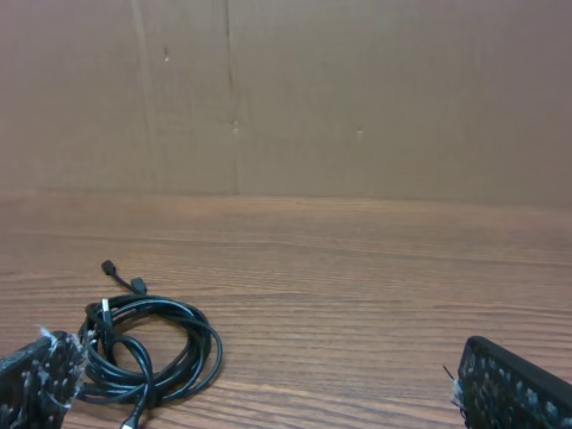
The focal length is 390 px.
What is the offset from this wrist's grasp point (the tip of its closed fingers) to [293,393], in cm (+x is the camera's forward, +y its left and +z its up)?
(20.5, -0.9, -10.5)

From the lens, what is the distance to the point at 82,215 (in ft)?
1.95

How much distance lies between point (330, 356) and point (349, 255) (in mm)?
167

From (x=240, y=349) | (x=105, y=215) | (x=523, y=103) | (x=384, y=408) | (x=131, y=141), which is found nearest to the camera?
(x=384, y=408)

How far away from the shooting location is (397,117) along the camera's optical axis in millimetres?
571

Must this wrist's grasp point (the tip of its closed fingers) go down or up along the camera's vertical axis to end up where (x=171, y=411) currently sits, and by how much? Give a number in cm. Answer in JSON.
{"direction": "down", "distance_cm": 11.4}

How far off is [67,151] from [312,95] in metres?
0.43

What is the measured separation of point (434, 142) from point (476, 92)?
86 mm

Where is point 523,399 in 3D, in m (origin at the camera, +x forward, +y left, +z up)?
(0.073, -0.044, -0.035)

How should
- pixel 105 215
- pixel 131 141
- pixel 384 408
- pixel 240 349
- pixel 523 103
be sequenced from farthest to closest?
pixel 131 141 > pixel 105 215 > pixel 523 103 > pixel 240 349 > pixel 384 408

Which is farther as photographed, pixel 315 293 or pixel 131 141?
pixel 131 141

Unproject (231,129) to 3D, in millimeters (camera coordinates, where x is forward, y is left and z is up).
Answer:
(609, 86, 135)

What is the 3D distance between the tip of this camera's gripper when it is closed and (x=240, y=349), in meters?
0.26

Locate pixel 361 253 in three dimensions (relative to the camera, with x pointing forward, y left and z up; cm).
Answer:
(48.0, -9.3, -4.8)

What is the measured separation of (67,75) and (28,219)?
0.24 metres

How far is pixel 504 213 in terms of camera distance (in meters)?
0.57

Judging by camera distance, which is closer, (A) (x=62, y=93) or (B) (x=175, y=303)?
(B) (x=175, y=303)

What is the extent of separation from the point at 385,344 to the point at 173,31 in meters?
0.51

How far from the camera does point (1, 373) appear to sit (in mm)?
68

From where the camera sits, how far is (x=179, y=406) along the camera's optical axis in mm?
290

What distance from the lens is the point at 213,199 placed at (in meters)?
0.64

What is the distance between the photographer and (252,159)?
24.60 inches

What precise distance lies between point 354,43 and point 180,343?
1.465ft

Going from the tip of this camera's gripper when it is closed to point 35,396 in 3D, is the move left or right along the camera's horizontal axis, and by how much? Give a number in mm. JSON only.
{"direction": "left", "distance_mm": 46}

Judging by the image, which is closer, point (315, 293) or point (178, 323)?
point (178, 323)

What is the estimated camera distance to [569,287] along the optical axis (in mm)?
412

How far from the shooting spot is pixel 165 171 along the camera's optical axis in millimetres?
651
